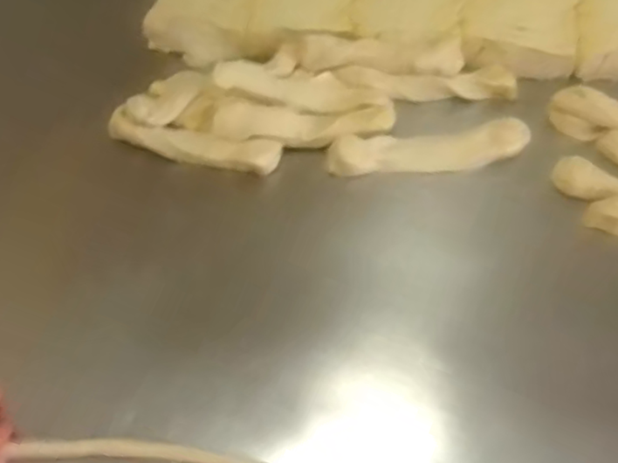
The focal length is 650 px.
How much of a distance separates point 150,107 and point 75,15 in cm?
67.6

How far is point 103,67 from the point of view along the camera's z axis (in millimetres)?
1213

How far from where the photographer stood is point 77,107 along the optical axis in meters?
1.187

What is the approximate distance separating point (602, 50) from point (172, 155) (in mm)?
406

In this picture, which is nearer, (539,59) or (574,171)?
(574,171)

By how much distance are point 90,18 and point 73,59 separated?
8.2 cm

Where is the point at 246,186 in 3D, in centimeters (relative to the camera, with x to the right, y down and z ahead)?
(-5.5, -4.0, 57.6)

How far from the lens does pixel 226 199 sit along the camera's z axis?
0.571m

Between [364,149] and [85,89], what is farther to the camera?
[85,89]

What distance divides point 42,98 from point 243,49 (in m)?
0.622

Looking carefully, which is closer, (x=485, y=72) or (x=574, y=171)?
(x=574, y=171)

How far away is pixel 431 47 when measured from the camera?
1.974ft

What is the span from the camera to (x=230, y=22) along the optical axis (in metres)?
0.641

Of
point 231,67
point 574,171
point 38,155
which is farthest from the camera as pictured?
point 38,155

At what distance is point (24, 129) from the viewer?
1.082 meters

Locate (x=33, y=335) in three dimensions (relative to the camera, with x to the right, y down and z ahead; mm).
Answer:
(-535, 201, 1267)

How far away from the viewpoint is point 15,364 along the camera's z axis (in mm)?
1242

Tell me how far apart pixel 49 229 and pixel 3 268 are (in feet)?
0.354

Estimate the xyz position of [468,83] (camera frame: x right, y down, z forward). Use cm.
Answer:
(14.8, -13.8, 60.0)

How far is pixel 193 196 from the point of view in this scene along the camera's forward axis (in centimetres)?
57.4

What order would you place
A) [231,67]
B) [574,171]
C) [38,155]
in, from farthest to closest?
[38,155] → [231,67] → [574,171]

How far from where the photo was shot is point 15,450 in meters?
0.433
